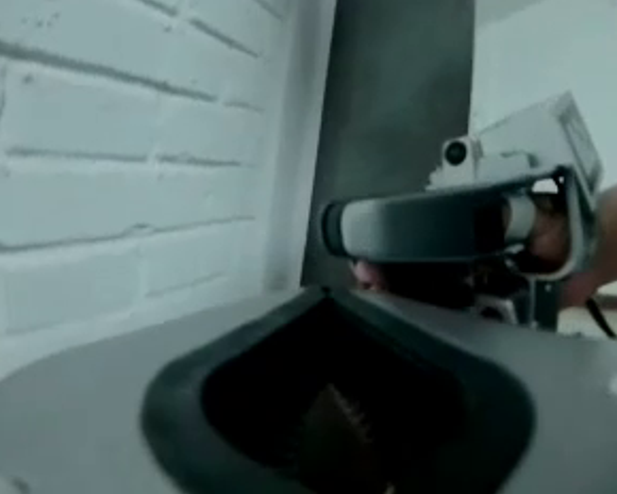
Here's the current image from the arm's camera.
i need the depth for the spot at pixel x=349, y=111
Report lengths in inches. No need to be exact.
About 16 inches.
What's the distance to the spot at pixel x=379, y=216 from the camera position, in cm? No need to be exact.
About 11 centimetres.
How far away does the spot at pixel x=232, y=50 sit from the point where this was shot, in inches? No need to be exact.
About 11 inches.
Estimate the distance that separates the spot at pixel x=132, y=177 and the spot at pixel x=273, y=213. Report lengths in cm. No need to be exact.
About 22 centimetres.
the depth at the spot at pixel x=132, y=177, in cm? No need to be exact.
About 25 centimetres.
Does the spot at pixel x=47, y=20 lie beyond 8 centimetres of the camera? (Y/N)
Y.
